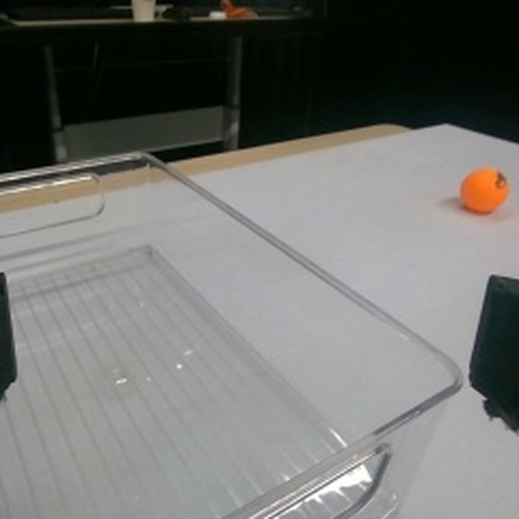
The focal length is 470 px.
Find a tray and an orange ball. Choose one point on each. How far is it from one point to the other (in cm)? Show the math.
Tray: pixel (225, 394), depth ~ 24.9 cm
Orange ball: pixel (485, 187), depth ~ 42.9 cm
Gap across the image ~ 28.4 cm
Depth gap = 42.9 - 24.9 = 18.0 cm
Straight-line distance = sqrt(gap across the image**2 + depth gap**2) = sqrt(28.4**2 + 18.0**2) = 33.6 cm
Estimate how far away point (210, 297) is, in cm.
31.3
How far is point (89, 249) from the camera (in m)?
0.377
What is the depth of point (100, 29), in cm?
107.2
